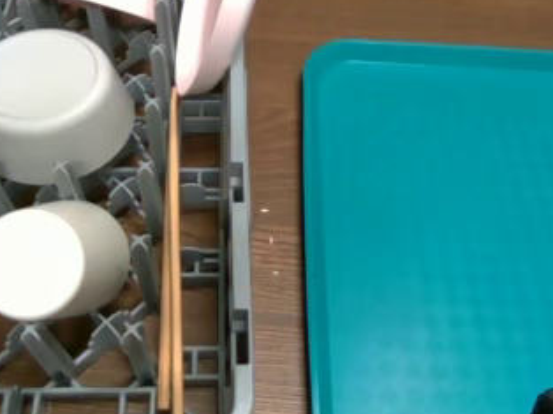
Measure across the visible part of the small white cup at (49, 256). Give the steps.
Physical size ≈ 5.8 cm
Edge pixels: (43, 205), (58, 317)
Size in the image = sqrt((58 - 43)^2 + (317 - 205)^2) = 113 px
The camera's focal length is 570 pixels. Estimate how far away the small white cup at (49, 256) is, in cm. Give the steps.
Distance from the camera = focal length * physical size / size in the image = 570 * 5.8 / 113 = 29.3 cm
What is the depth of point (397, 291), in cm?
42.0
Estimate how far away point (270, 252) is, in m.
0.434
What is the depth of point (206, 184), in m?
0.453
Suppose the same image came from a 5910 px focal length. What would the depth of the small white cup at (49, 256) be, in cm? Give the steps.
Distance from the camera = focal length * physical size / size in the image = 5910 * 5.8 / 113 = 303.3 cm
